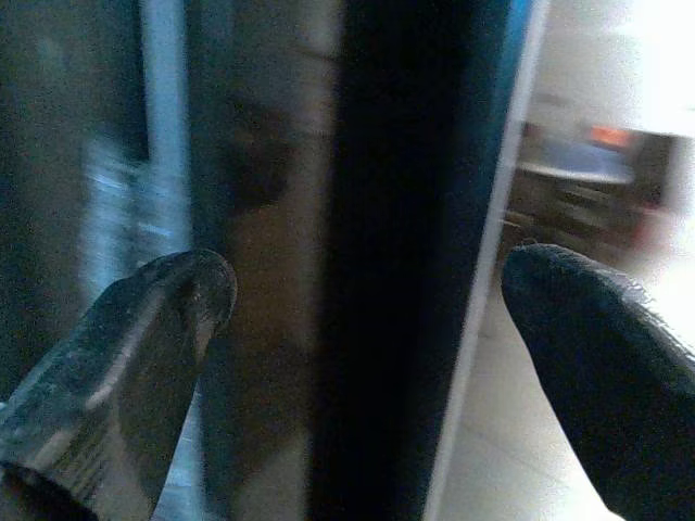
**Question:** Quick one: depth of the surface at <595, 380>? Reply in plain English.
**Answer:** Somewhere near 2.7 inches.

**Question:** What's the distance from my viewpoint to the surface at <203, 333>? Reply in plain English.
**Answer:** Depth: 3.4 inches.

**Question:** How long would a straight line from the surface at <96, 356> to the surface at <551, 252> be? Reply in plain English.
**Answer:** Close to 3.2 inches.

